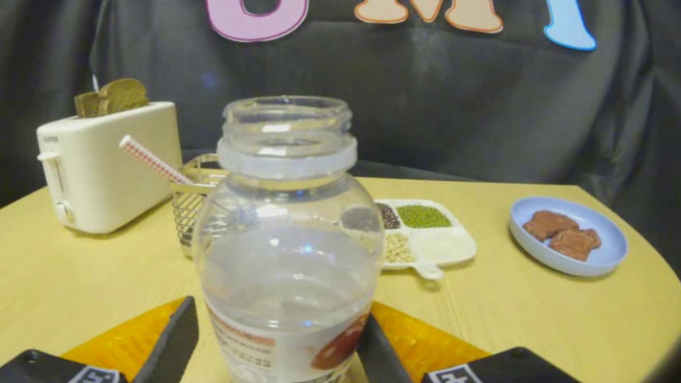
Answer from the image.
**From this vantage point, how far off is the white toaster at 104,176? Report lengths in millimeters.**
292 mm

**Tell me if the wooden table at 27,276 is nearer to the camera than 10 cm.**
no

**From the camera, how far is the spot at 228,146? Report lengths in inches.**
3.3 in

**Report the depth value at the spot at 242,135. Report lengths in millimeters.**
81 mm

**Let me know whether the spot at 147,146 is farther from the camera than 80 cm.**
no

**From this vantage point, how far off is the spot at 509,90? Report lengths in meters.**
0.560 m

